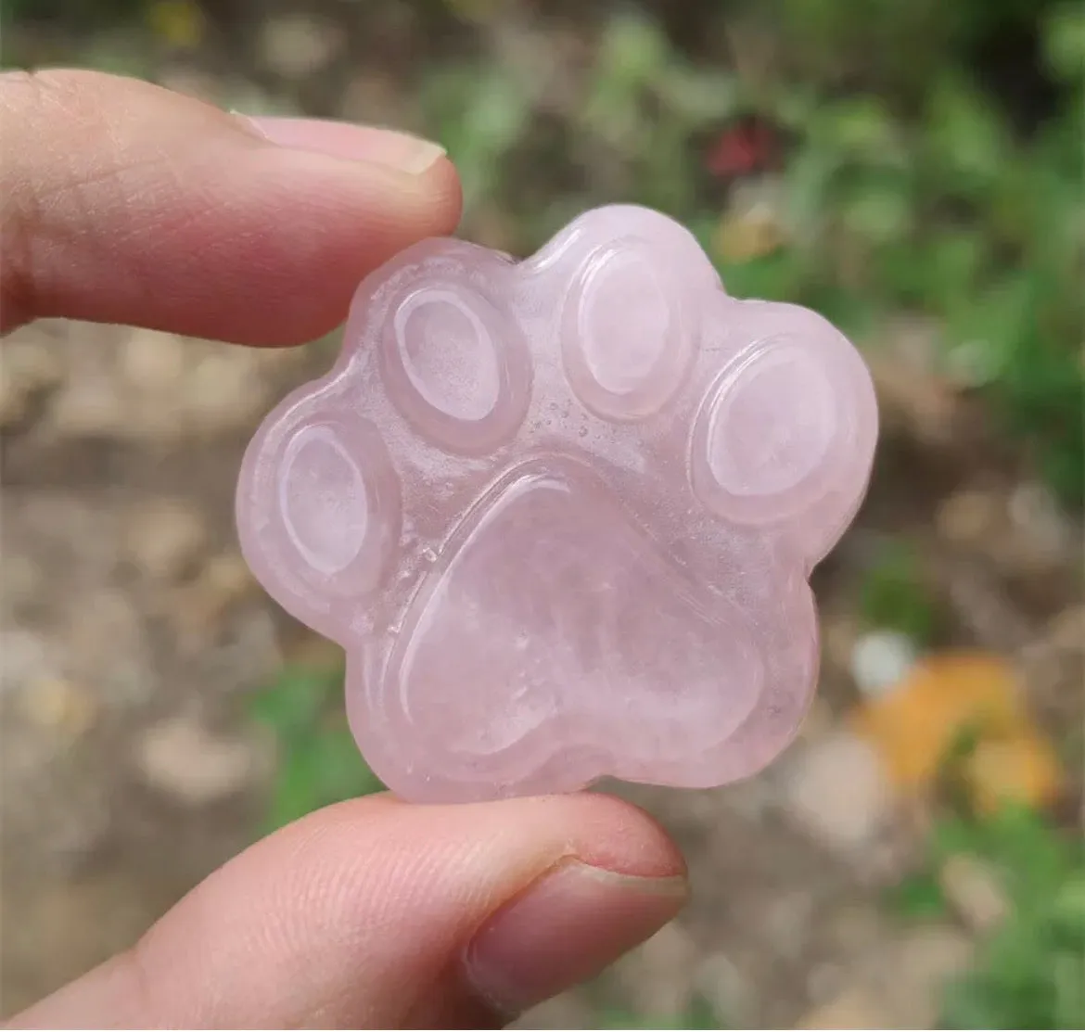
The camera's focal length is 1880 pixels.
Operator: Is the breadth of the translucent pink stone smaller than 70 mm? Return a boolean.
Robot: True
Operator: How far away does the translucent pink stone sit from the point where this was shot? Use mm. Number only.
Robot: 115
